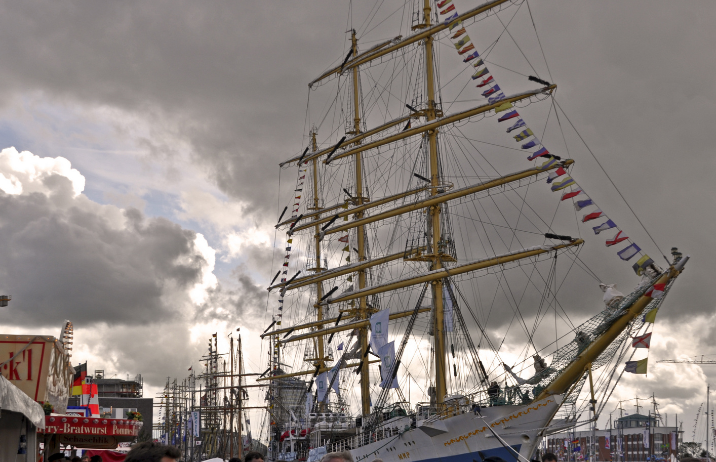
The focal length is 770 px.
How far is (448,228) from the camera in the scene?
41.2 meters

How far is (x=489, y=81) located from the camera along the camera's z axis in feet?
113

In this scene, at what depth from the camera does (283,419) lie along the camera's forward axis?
3091 inches

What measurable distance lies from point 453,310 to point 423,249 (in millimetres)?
4331

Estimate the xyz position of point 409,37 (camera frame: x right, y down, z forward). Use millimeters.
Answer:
(2939, -11049, 43955)

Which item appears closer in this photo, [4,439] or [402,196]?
[4,439]

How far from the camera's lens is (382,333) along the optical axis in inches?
1485

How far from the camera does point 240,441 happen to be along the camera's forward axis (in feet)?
250

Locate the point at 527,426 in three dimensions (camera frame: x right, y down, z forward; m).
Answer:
(6.82, 7.89, 30.67)

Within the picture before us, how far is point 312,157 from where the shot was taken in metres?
57.6

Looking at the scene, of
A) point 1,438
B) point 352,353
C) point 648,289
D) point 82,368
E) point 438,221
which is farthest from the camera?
point 352,353

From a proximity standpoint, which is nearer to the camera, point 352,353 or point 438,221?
point 438,221

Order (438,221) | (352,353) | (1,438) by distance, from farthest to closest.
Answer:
(352,353)
(438,221)
(1,438)

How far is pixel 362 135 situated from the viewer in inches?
1899

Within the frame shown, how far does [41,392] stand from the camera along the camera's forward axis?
11.4 meters

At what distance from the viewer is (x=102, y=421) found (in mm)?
14524

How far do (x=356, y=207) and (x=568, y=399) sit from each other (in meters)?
26.2

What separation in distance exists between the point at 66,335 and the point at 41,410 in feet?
67.9

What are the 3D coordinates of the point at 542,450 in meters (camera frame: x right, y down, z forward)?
(9.15, 10.89, 37.72)

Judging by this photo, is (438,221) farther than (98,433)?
Yes

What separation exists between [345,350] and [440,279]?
1391cm

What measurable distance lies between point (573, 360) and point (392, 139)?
61.8 ft

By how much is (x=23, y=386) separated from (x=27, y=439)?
120 centimetres
